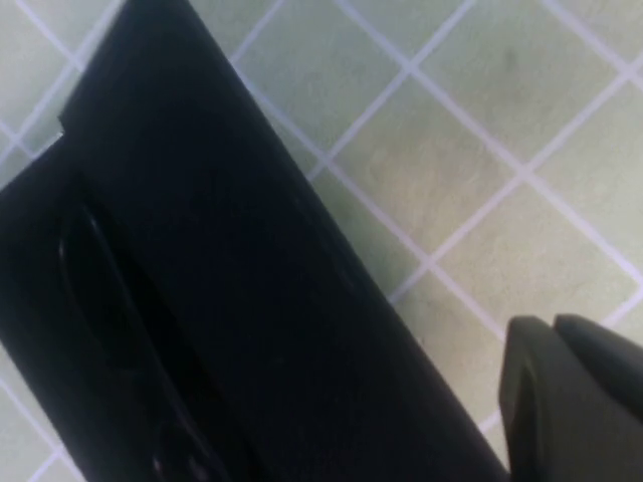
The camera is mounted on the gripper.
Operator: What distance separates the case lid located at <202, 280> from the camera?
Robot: roughly 6.8 inches
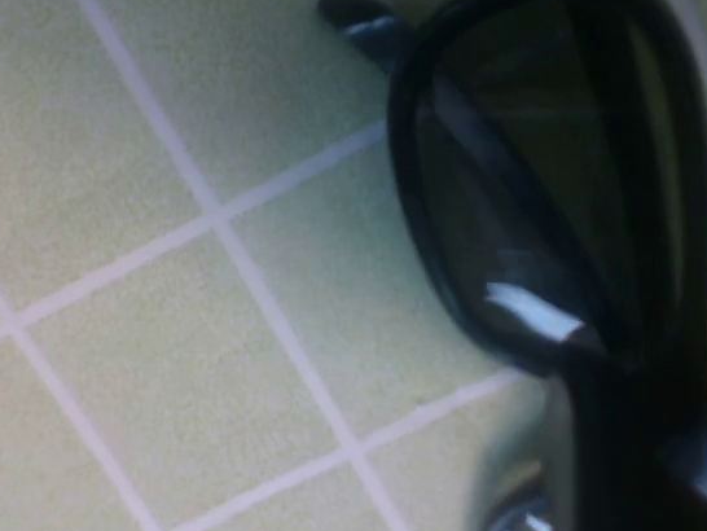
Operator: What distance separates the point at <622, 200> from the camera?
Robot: roughly 5.0 inches
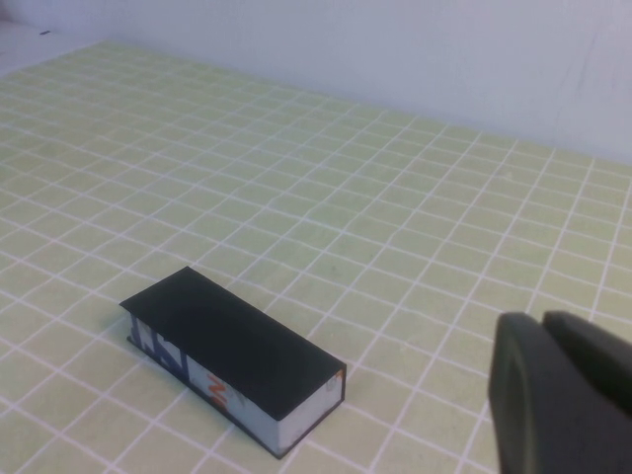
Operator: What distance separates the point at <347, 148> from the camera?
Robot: roughly 30.9 inches
